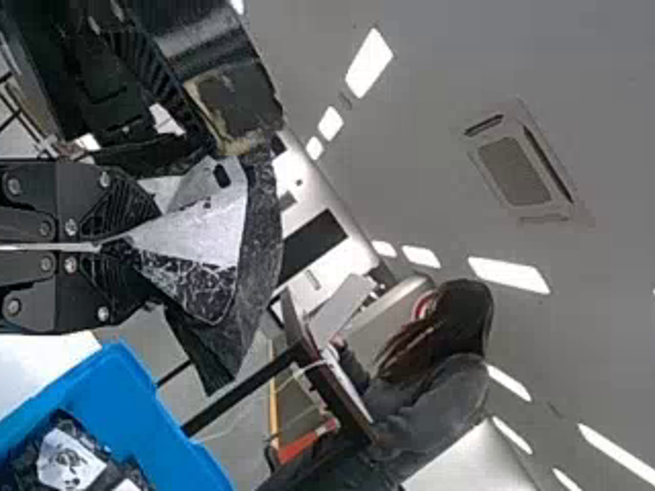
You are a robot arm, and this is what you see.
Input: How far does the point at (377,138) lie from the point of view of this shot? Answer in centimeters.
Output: 514.7 cm
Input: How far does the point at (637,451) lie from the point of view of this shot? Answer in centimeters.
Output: 451.2 cm
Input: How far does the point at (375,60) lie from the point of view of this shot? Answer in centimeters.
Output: 400.8 cm
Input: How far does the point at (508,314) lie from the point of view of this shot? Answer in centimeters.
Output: 512.4 cm
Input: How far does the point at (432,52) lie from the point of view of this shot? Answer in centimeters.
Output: 323.8 cm
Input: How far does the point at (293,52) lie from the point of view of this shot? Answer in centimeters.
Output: 570.3 cm
